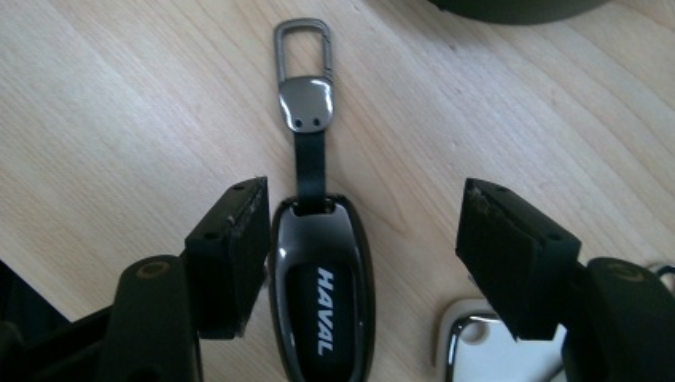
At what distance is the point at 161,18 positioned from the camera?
13.1 cm

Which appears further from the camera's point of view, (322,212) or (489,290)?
(322,212)

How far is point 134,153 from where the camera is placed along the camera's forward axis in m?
0.138

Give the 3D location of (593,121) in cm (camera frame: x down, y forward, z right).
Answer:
(-2.8, 14.0, 10.4)

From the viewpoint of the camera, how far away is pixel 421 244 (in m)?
0.146

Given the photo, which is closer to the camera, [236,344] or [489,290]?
[489,290]

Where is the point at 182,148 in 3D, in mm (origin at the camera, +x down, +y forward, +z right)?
(-17, 138, -62)

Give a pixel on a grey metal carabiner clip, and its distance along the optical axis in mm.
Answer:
(308, 102), 128 mm

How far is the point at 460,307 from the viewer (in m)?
0.143

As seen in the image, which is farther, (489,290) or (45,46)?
(45,46)

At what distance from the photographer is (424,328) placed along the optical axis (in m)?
0.152

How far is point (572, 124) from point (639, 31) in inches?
1.69

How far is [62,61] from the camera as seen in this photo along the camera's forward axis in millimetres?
133

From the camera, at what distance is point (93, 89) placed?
0.134 meters

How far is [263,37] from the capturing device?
13.3cm

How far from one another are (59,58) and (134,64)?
0.094 ft

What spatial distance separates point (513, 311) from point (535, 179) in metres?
0.086

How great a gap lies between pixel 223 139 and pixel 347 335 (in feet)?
0.297
